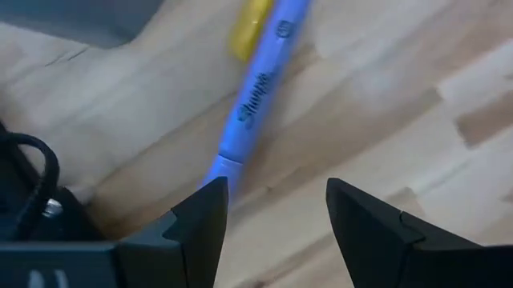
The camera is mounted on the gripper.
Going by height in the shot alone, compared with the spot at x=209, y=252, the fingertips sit higher.
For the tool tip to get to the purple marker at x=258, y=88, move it 10 millimetres left, 39 millimetres up and 36 millimetres forward.
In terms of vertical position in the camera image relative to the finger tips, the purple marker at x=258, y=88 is further up.
